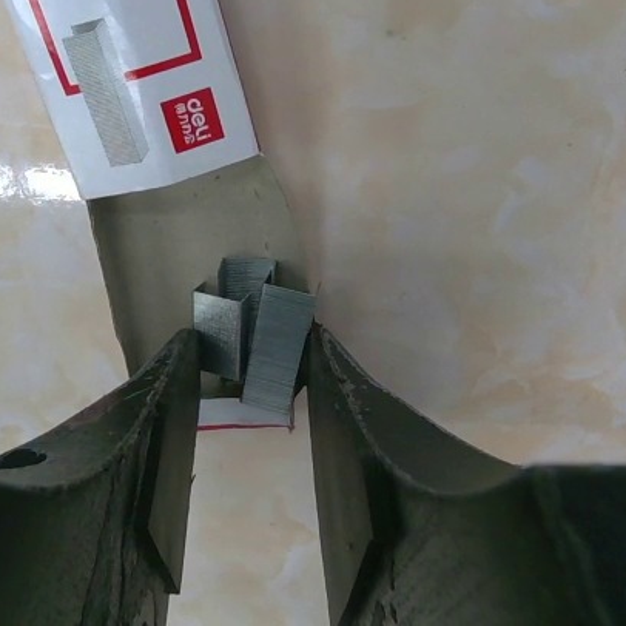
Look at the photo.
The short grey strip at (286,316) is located 0.5 in from the end effector's fingertips.
